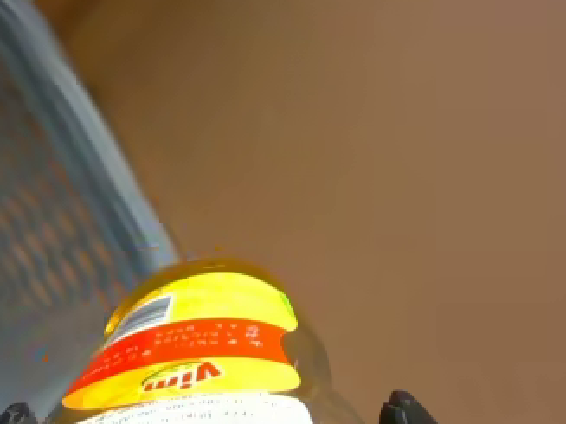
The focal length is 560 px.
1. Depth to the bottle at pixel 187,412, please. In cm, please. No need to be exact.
7
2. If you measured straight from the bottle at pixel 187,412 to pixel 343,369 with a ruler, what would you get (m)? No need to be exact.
0.59
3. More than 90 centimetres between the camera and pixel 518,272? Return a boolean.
false
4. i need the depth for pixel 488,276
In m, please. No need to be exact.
0.52
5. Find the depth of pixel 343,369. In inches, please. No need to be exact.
25
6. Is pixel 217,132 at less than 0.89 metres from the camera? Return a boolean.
true
